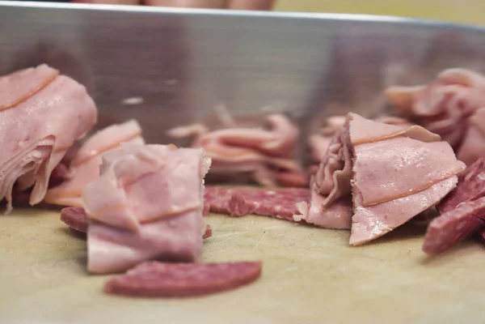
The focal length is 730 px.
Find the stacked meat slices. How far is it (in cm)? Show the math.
Pixel: (379, 178)
Edges: (301, 207), (452, 151)
Size in pixels = √((452 - 301)² + (207 - 151)²) = 161 px
Physical size ≈ 6.3 cm
Depth = focal length × physical size / size in pixels = 730 × 6.3 / 161 = 28.6 cm
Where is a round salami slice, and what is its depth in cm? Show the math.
Pixel: (183, 278)
Edges: (104, 284), (259, 273)
Size in pixels = √((259 - 104)² + (284 - 273)²) = 155 px
Physical size ≈ 5.0 cm
Depth = focal length × physical size / size in pixels = 730 × 5.0 / 155 = 23.5 cm
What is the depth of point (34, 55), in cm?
35.1
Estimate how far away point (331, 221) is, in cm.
30.0
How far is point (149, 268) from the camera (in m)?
0.242
